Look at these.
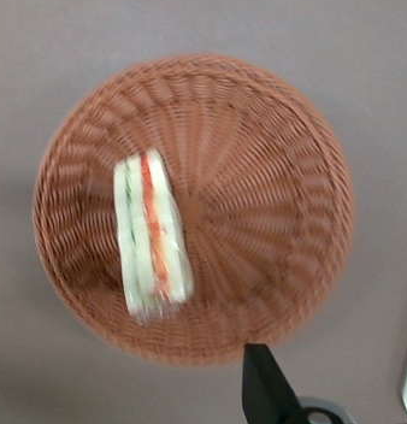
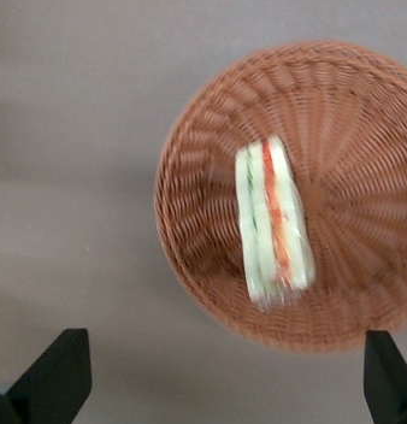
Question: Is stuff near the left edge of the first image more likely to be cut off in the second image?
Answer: No

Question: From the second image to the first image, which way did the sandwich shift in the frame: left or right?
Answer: Left

